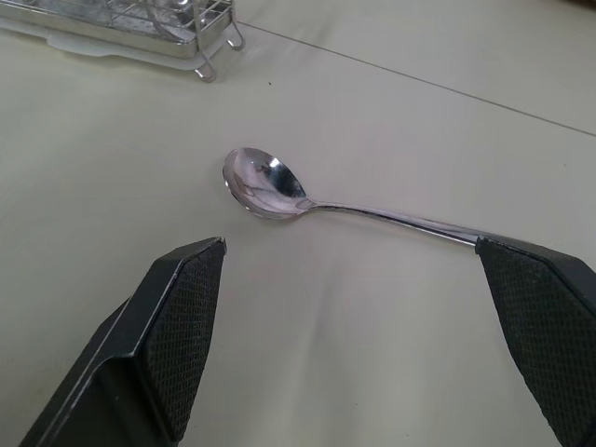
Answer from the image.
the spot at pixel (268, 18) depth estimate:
320 millimeters
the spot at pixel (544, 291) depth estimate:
73 millimeters
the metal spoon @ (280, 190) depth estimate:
194 millimeters
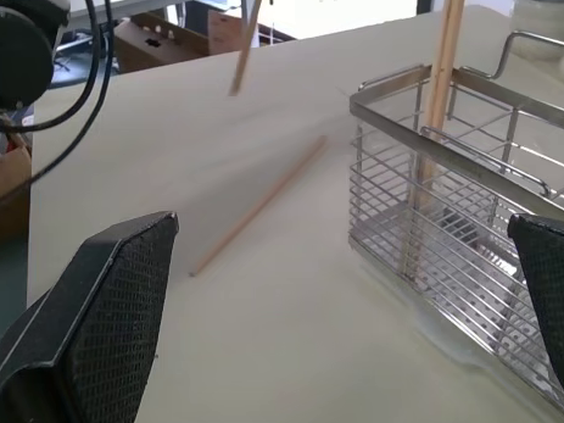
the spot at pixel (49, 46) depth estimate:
301 millimeters
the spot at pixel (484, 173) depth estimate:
221 millimeters
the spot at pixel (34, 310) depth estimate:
63 millimeters
